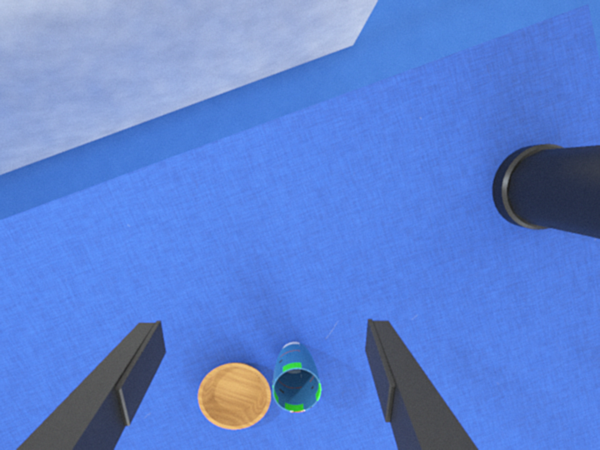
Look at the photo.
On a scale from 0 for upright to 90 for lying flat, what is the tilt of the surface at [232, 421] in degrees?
26
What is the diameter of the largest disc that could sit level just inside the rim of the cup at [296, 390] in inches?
2
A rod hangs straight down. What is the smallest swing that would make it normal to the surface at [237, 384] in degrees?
0
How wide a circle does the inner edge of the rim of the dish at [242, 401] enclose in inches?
3
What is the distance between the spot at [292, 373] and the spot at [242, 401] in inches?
3
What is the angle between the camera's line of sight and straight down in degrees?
9
